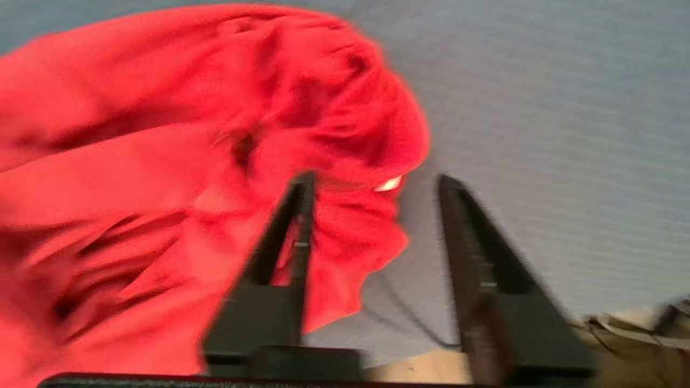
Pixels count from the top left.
quick q: the spot at pixel (59,156) under 300 millimetres from the cam? -> Yes.
Measure the straight-line distance from the spot at pixel (9,296) to the spot at pixel (59,156). I need it in millimetres. -> 73 millimetres.
Range to the red fabric @ (188,161), in millimetres? -> 183 millimetres.
Depth reading at the spot at pixel (391,66), in millimetres? -> 183 millimetres.
Can you tell how far the spot at pixel (188,51) is from the camera, in millimetres? -> 168 millimetres.
If you measured straight from the red fabric @ (188,161) to the spot at pixel (391,66) with a ruler, what would you get, in millimetres? -> 119 millimetres.
Checking: how far is the spot at pixel (68,94) from my camera right now, in millimetres? -> 169 millimetres.
